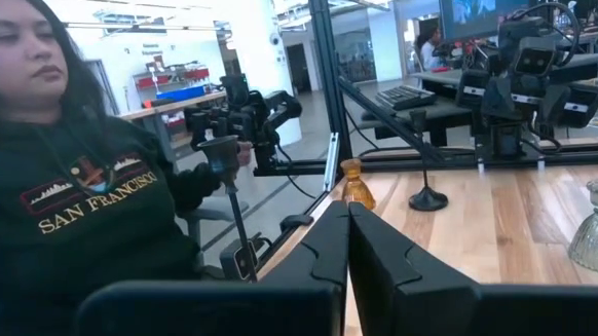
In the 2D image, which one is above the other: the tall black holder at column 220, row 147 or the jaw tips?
the tall black holder at column 220, row 147
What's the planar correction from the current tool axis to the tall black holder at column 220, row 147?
8.3 cm to the left, 2.6 cm down
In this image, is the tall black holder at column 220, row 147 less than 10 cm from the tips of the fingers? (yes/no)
no
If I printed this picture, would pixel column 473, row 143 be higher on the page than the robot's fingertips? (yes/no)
yes
